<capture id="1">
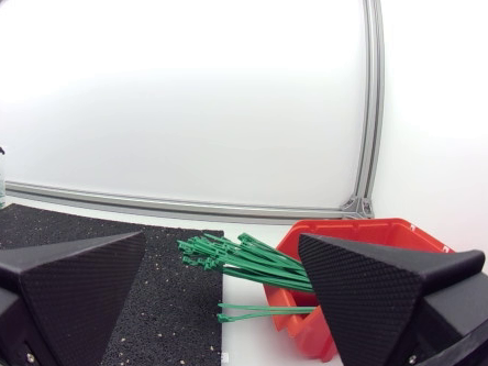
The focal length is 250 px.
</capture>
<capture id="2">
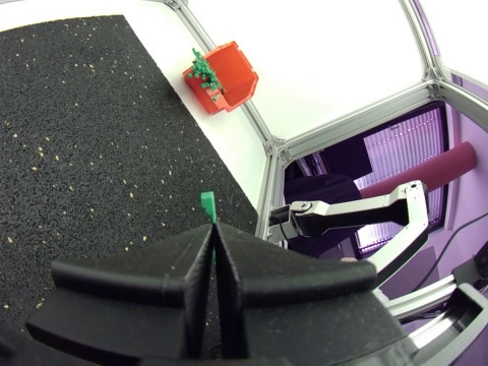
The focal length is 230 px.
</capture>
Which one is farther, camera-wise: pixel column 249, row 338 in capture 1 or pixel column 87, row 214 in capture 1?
pixel column 87, row 214 in capture 1

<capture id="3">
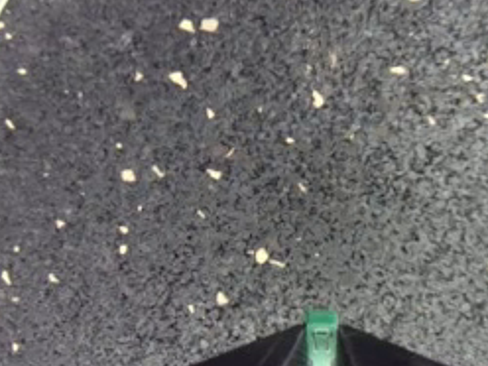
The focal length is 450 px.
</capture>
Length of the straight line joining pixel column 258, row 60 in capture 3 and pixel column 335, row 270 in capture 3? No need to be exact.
~3 in

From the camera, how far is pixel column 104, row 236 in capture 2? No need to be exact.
~9 in

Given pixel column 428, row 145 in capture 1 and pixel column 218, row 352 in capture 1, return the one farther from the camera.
pixel column 428, row 145 in capture 1

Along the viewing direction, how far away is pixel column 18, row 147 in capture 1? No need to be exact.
~22 in

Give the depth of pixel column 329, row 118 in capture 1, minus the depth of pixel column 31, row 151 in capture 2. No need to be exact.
18 in

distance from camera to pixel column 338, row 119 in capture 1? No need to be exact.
~24 in

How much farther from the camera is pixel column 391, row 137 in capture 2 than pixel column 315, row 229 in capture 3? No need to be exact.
90 in

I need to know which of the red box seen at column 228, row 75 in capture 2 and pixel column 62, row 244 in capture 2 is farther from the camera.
the red box seen at column 228, row 75 in capture 2

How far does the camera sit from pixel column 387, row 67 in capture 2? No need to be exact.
~25 in

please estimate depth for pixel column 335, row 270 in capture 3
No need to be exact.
~6 in

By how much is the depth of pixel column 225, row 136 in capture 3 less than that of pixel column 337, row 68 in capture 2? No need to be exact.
21 in

